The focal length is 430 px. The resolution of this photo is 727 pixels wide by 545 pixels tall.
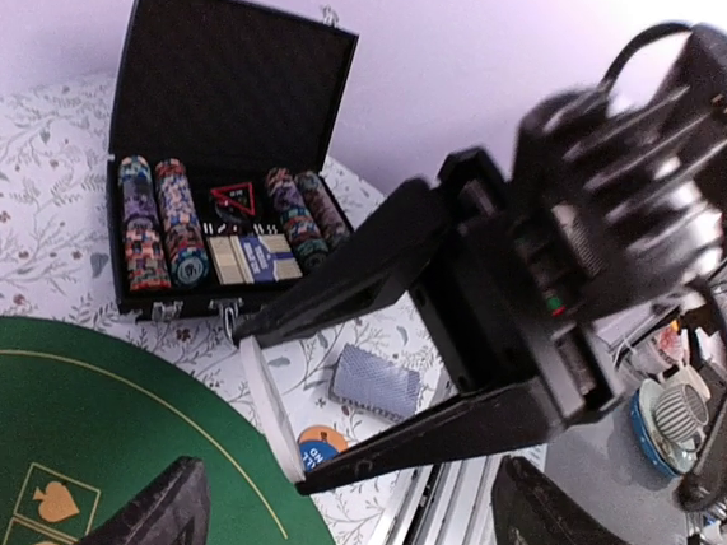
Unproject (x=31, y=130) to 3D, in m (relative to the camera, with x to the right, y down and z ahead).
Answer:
(-0.427, -0.182, 0.424)

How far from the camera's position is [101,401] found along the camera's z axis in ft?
0.94

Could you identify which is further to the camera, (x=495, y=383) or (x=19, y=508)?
(x=19, y=508)

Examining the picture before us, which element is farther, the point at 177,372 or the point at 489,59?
the point at 489,59

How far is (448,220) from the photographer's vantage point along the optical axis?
5.18 inches

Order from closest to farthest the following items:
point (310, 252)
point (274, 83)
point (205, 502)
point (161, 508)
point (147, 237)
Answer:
point (161, 508)
point (205, 502)
point (147, 237)
point (310, 252)
point (274, 83)

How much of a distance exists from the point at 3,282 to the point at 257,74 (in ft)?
1.22

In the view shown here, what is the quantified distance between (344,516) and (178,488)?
29.6 centimetres

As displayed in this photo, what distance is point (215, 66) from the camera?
0.45 m

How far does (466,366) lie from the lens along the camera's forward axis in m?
0.16

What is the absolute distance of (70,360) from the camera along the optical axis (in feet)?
0.96

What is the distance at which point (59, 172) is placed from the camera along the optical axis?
1.345 feet

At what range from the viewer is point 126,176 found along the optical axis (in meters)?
0.41

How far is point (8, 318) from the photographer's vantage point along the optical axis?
0.28 m

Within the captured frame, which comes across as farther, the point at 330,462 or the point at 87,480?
the point at 87,480

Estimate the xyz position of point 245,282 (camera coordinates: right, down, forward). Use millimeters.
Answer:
(-115, 9, 411)

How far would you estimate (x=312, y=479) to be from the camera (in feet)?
0.39

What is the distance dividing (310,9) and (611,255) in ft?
2.48

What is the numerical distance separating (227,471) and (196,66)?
1.386 ft

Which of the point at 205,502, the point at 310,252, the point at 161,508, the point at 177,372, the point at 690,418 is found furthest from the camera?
the point at 690,418

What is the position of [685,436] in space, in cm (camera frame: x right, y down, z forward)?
(54.8, 28.0, 56.3)

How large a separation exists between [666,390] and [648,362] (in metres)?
0.11

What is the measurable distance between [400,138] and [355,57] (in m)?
0.16
